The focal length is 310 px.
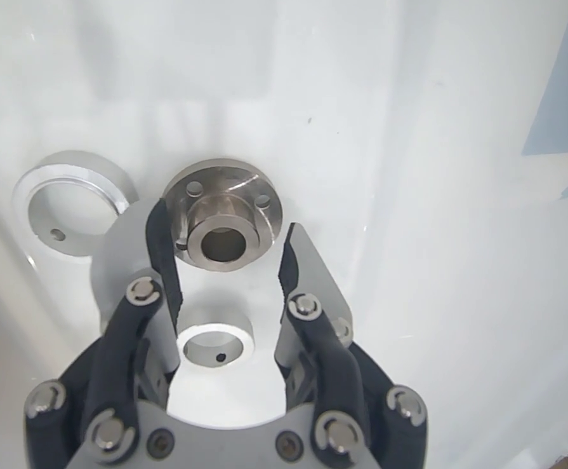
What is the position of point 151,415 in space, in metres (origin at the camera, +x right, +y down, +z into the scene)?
(-0.027, 0.038, 0.059)

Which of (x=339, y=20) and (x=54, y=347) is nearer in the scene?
(x=339, y=20)

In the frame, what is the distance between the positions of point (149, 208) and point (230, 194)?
3.3 cm

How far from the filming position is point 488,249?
19.3cm

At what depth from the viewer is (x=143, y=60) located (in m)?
0.098

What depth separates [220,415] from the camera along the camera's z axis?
251mm

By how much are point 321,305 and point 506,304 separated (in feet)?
0.639

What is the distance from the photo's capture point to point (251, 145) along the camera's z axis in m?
0.125

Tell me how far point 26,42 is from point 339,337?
139 millimetres

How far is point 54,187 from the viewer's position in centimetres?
10.8

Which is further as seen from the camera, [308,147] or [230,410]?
[230,410]

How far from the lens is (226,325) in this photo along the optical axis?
0.169 meters

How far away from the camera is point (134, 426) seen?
55 mm

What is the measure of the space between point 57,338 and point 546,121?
27.8cm

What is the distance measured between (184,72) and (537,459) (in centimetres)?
499.9

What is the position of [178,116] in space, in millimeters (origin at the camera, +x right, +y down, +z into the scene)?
(-40, -46, 111)

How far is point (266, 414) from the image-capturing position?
0.265m

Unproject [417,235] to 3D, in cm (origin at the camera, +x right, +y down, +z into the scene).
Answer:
(7.0, 0.0, 17.4)

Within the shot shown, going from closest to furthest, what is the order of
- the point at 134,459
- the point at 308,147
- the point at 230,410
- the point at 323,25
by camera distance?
the point at 134,459
the point at 323,25
the point at 308,147
the point at 230,410

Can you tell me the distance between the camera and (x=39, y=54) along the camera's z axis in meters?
0.087

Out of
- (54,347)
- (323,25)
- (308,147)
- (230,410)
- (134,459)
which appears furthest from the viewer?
(230,410)

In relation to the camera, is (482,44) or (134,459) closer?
(134,459)

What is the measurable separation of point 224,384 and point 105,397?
181 millimetres
